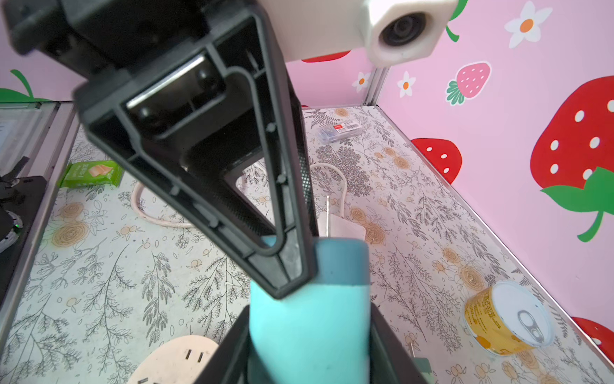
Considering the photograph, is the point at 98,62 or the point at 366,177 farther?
the point at 366,177

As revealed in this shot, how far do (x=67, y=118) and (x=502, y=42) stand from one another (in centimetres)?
84.8

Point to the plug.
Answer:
[346,230]

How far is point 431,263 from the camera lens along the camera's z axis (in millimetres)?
397

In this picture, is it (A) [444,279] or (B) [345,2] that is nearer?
(B) [345,2]

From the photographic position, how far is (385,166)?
1.774 feet

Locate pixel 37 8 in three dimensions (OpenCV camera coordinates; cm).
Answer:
(-7.1, -4.5, 6.1)

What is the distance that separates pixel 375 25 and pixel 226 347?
0.12 metres

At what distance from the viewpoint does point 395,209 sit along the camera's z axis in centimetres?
46.0

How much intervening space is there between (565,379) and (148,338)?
21.05 inches

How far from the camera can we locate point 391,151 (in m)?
0.58

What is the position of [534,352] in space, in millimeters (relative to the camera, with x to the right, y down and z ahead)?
(321, 211, 335)

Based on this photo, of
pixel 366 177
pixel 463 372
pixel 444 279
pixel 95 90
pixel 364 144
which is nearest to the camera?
pixel 95 90

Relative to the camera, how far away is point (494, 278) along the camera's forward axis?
1.314 feet

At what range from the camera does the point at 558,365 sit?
0.33 m

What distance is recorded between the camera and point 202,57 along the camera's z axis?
0.228ft

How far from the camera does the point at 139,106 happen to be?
7.1 cm

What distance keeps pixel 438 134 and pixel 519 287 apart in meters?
0.36
